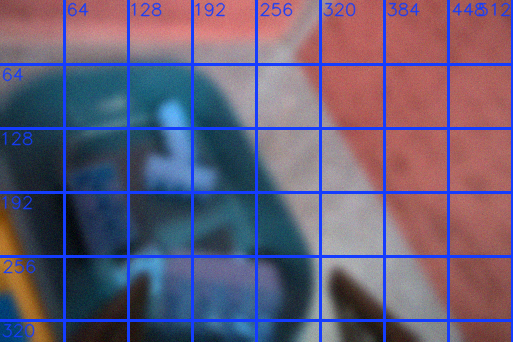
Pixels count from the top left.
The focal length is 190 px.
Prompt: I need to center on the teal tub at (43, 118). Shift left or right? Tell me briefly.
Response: Left, that's it.

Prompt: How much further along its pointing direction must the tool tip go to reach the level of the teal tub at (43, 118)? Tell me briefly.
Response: 3.2 inches forward.

